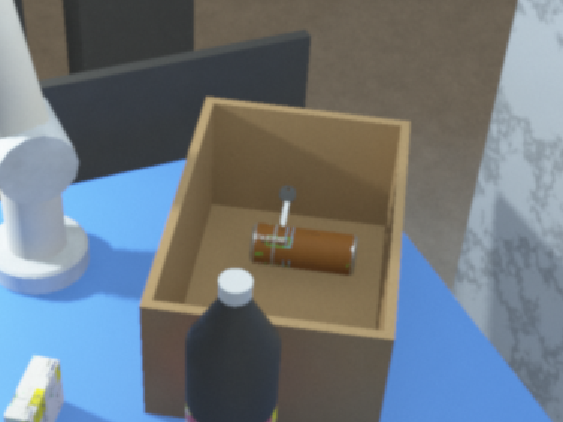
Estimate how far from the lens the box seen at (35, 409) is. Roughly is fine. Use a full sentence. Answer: The box seen at (35, 409) sits 112 cm from the camera.
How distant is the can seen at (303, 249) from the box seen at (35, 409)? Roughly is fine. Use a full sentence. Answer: The real-world distance between the box seen at (35, 409) and the can seen at (303, 249) is approximately 40 cm.
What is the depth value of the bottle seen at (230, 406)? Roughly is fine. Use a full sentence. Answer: From the lens, the bottle seen at (230, 406) is about 98 cm away.
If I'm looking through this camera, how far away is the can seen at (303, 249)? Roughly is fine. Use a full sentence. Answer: The camera's distance to the can seen at (303, 249) comes out to 136 cm.
